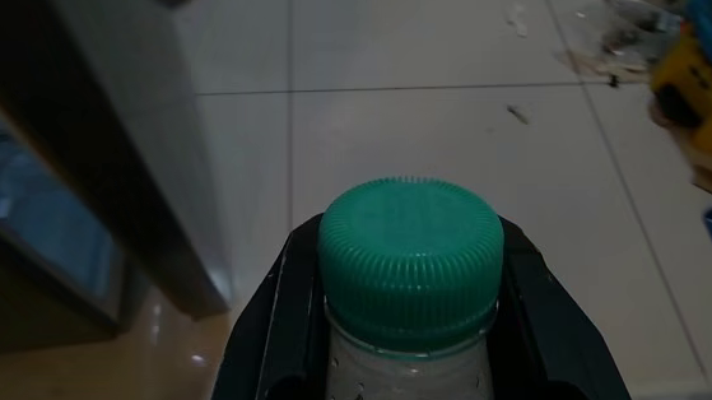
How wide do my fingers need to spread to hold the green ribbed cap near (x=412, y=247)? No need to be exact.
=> My estimate is 1 inch.
